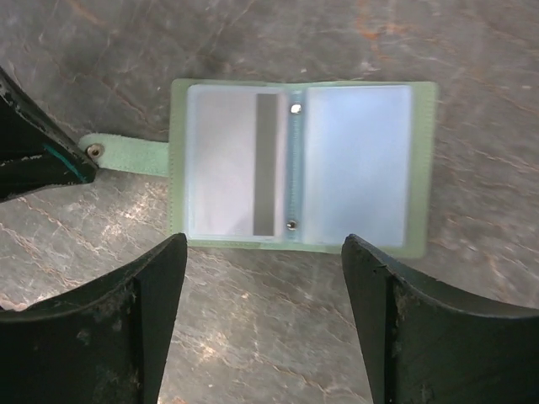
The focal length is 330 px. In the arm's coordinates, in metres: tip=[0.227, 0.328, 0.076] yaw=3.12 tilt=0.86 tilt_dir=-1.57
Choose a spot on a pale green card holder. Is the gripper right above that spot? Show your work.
Pale green card holder: pixel (296, 209)
Where the gripper would land: (265, 229)
Offset right in the picture ≈ 0.019 m
Offset up in the picture ≈ 0.011 m
Picture right, in the arm's axes = (cos(yaw), sin(yaw)) = (cos(3.12), sin(3.12)) = (-1.000, 0.022)
Picture up, in the arm's axes = (-sin(yaw), cos(yaw)) = (-0.022, -1.000)
Move = offset right × picture right + offset up × picture up = 0.019 × (-1.000, 0.022) + 0.011 × (-0.022, -1.000) = (-0.019, -0.011) m
New position = tip + move = (0.227, 0.328) + (-0.019, -0.011) = (0.208, 0.317) m
Distance to move = √((-0.019)² + (-0.011)²) = 0.022 m
Lined up (within 0.02 m)? 0.022 ≥ 0.02, so no
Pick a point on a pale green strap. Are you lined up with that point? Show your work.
Pale green strap: pixel (130, 155)
Where the gripper would land: (265, 229)
Offset right in the picture ≈ -0.087 m
Offset up in the picture ≈ 0.047 m
Picture right, in the arm's axes = (cos(yaw), sin(yaw)) = (cos(3.12), sin(3.12)) = (-1.000, 0.022)
Picture up, in the arm's axes = (-sin(yaw), cos(yaw)) = (-0.022, -1.000)
Move = offset right × picture right + offset up × picture up = -0.087 × (-1.000, 0.022) + 0.047 × (-0.022, -1.000) = (0.086, -0.049) m
New position = tip + move = (0.227, 0.328) + (0.086, -0.049) = (0.313, 0.279) m
Distance to move = √(0.086² + (-0.049)²) = 0.099 m
Lined up (within 0.02 m)? 0.099 ≥ 0.02, so no
